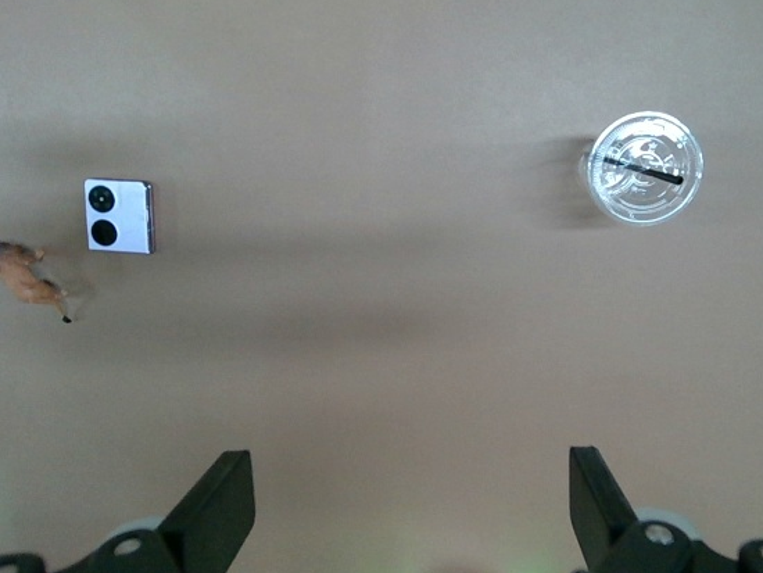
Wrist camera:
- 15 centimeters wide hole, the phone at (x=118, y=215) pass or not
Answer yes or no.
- yes
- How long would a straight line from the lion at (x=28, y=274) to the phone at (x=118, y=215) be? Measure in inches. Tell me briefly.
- The 3D distance between the lion at (x=28, y=274) and the phone at (x=118, y=215) comes to 5.5 inches.
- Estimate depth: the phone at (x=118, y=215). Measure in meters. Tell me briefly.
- The phone at (x=118, y=215) has a depth from the camera of 0.621 meters.
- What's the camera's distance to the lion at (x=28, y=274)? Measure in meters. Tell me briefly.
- The distance from the camera to the lion at (x=28, y=274) is 0.639 meters.
